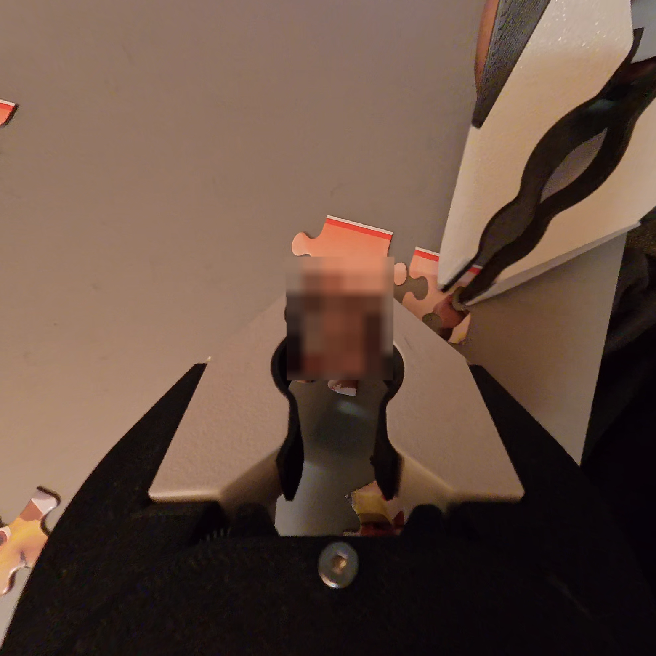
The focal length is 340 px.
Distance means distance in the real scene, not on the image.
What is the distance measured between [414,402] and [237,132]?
156 millimetres

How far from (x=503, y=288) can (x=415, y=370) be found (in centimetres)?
7.1

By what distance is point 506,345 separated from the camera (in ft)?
0.497

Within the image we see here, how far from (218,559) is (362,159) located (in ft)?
0.549

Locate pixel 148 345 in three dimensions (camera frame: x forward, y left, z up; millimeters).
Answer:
(150, 77, -8)

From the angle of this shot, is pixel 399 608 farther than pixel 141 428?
No

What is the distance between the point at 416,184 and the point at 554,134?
67 millimetres

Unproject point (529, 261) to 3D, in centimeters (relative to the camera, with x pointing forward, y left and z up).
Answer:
(12.1, -7.4, 2.5)

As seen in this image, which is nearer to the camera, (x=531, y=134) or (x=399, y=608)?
(x=399, y=608)

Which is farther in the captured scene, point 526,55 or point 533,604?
point 526,55

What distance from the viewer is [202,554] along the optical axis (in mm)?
51

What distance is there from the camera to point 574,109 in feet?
0.312

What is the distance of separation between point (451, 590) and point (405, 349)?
62 mm

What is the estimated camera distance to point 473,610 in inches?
1.73

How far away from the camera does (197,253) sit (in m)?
0.157

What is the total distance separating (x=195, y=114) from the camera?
0.554 feet

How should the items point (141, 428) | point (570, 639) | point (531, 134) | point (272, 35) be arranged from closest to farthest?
point (570, 639) → point (141, 428) → point (531, 134) → point (272, 35)

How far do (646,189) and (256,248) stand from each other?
0.468ft

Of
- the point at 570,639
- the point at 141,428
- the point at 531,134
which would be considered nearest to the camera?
the point at 570,639

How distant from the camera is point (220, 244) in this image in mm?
158

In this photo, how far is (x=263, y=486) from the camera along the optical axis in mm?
67

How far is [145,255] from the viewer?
0.157 metres

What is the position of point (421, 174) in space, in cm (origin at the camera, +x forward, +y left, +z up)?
(16.5, -4.7, 7.5)
